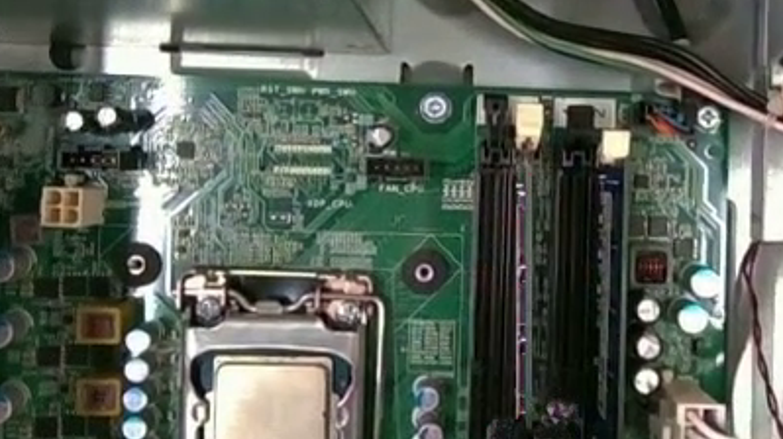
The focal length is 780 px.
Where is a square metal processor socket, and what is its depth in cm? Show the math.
Pixel: (269, 400)
Opposite edges: (210, 420), (332, 420)
Size in pixels = 332 - 210 = 122 px
True size ≈ 3.1 cm
Distance from the camera = focal length · true size / size in pixels = 780 · 3.1 / 122 = 19.8 cm
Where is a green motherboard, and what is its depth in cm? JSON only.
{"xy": [42, 214], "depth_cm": 19.0}
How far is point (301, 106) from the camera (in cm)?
20.5
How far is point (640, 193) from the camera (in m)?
0.207
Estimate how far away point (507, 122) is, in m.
0.203
